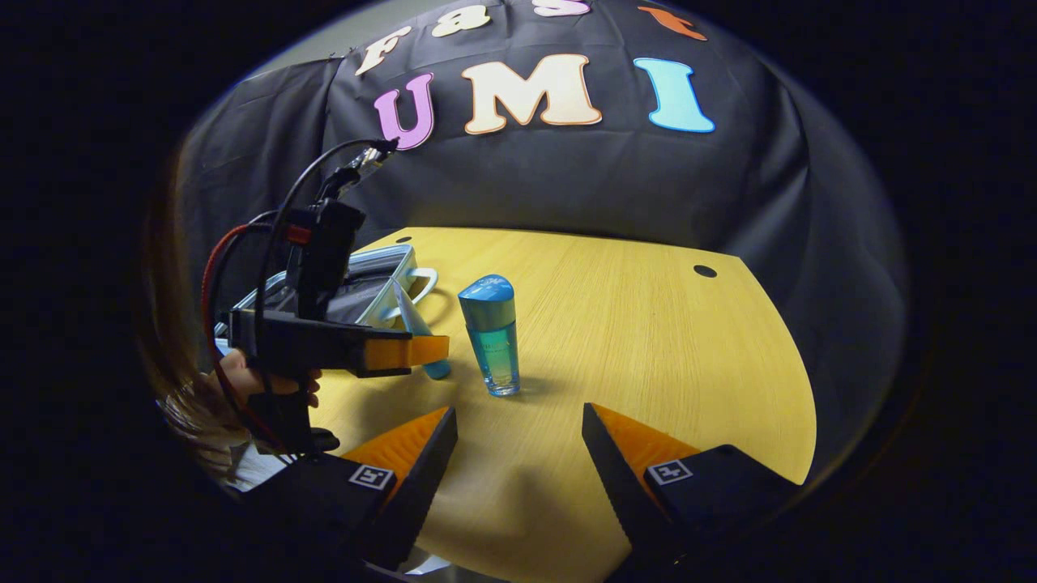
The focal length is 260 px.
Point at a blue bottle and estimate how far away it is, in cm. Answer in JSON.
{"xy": [488, 296], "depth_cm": 19.2}
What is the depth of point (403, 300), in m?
0.23
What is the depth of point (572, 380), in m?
0.29
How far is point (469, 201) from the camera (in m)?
0.74
